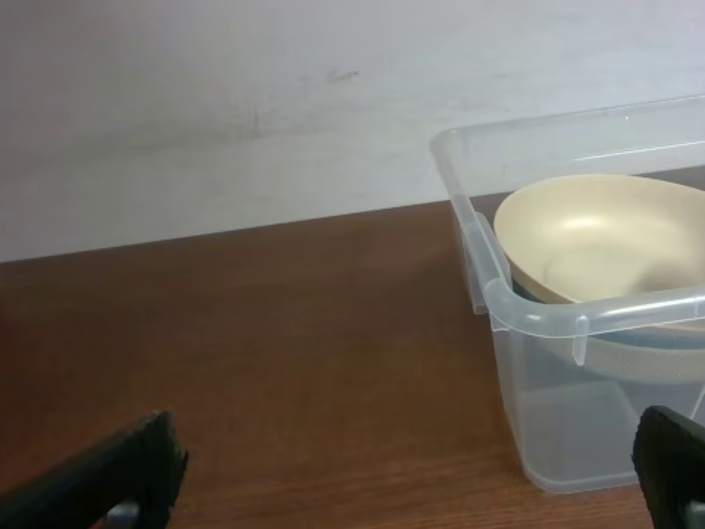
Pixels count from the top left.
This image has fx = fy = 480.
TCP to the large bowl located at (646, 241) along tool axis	29.9 cm
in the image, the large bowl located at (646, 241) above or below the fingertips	above
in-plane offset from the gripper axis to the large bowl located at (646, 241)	right: 19.7 cm, down: 8.6 cm
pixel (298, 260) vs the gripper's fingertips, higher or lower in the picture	higher
